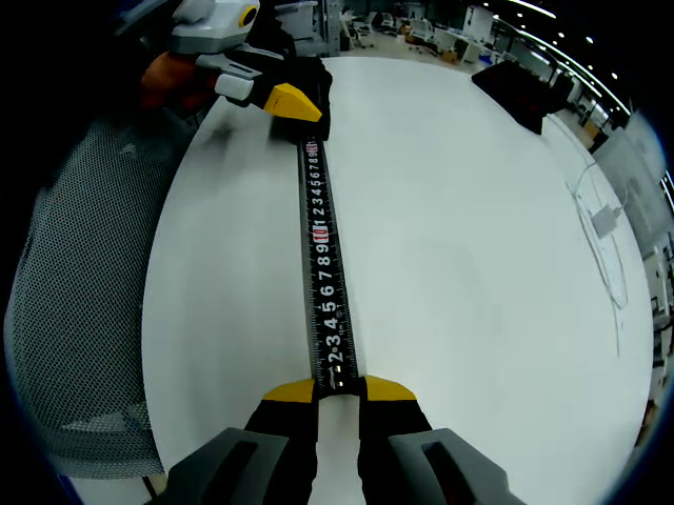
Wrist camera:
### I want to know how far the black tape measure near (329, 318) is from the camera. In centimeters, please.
11.8 centimeters

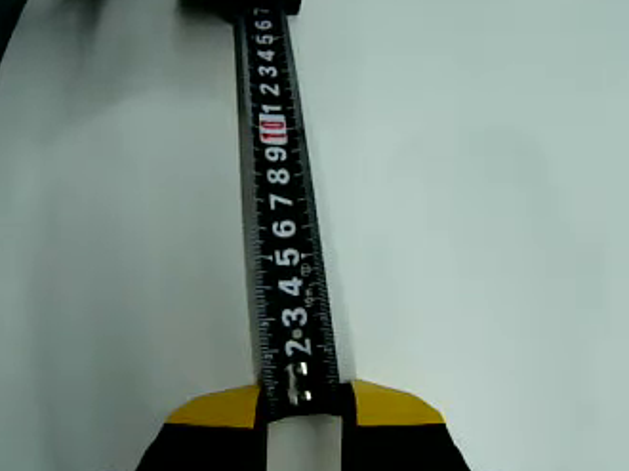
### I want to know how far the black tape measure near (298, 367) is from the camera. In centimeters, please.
10.6 centimeters

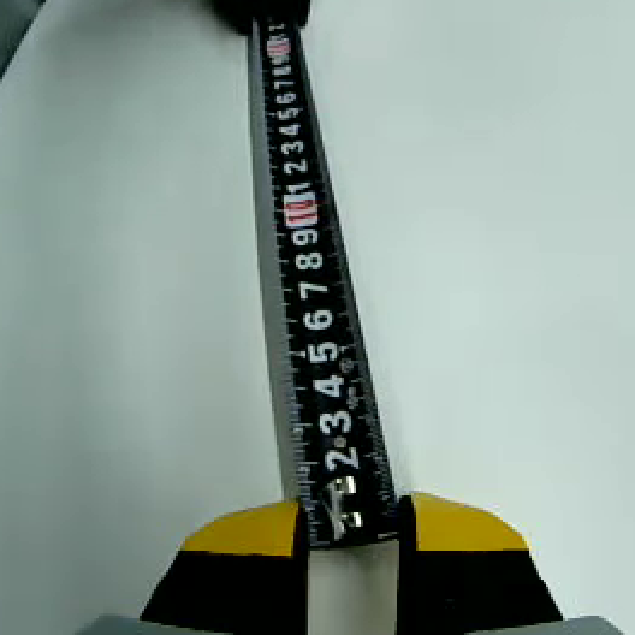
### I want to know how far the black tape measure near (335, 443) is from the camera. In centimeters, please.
12.4 centimeters

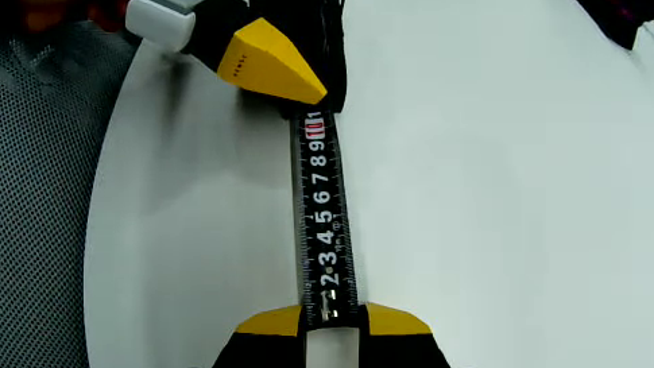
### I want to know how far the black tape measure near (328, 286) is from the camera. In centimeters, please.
10.8 centimeters

